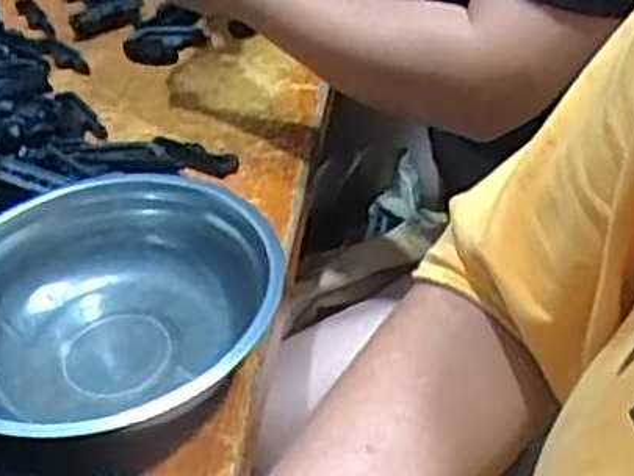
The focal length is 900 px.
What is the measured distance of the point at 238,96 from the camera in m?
0.769

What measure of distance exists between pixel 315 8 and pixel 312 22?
0.011 m

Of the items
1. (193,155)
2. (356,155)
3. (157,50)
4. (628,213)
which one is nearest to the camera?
(628,213)

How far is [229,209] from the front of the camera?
0.564 meters

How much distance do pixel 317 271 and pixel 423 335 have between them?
0.395 metres

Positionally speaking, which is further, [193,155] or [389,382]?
[193,155]

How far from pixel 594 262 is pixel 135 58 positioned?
0.597m

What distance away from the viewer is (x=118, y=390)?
52.2 centimetres

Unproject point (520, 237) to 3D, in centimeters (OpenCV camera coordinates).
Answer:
(7.7, 0.0, 34.2)

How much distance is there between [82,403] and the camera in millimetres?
513

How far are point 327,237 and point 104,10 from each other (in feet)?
1.056

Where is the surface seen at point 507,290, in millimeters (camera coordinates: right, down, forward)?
(73, 20, 345)

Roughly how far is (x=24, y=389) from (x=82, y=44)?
0.442m

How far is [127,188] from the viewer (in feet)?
1.927

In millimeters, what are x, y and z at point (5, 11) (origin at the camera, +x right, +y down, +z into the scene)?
(-321, -233, 921)

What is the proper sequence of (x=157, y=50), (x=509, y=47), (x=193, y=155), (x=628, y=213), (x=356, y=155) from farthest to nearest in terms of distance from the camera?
(x=356, y=155)
(x=157, y=50)
(x=193, y=155)
(x=509, y=47)
(x=628, y=213)

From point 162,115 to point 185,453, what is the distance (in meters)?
0.351

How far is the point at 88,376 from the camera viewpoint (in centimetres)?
53.3

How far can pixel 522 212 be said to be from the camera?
0.344 m

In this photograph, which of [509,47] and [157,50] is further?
[157,50]

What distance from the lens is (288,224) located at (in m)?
0.629

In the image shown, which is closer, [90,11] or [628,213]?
[628,213]

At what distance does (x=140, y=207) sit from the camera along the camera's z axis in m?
0.588
